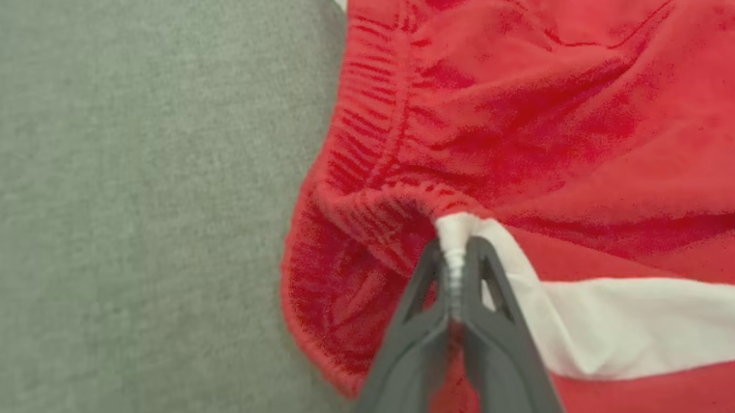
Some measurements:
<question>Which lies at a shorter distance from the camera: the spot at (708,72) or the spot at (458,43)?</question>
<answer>spot at (458,43)</answer>
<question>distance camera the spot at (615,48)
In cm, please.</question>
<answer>15.7</answer>
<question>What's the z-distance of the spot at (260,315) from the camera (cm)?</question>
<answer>12.2</answer>
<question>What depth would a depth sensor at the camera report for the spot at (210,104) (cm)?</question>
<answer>15.5</answer>
